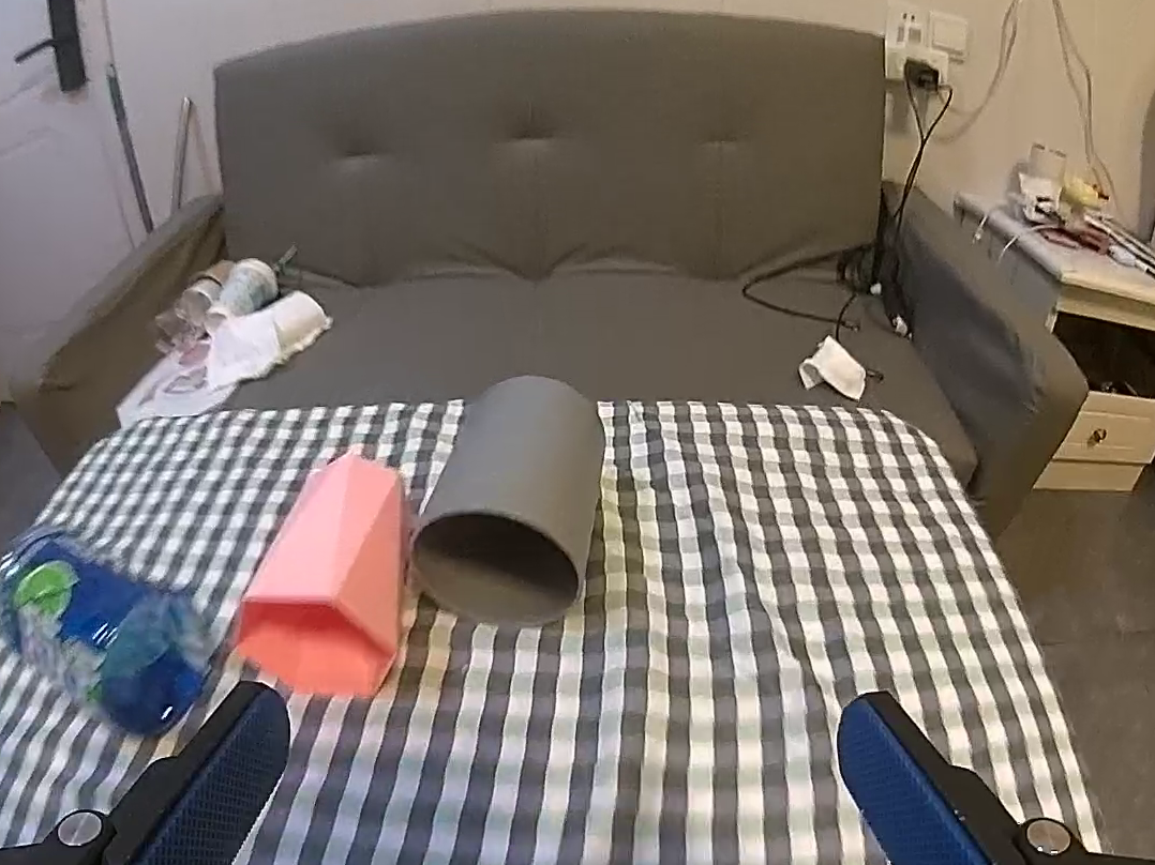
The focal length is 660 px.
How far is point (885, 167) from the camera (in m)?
0.975
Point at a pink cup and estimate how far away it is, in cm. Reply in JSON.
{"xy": [338, 579], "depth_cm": 22.8}
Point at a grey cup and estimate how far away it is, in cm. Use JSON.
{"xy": [520, 504], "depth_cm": 24.2}
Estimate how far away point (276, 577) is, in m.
0.228
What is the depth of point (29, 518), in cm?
112.0
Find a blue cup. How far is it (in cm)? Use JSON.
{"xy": [102, 638], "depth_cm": 20.1}
